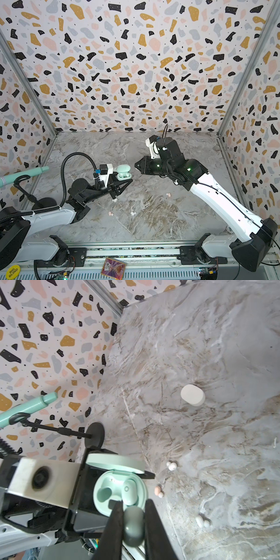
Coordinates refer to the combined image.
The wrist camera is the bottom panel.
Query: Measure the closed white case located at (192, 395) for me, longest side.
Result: 6.3 cm
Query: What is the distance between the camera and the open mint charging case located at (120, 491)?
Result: 15.8 cm
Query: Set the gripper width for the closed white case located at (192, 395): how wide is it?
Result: 4.2 cm
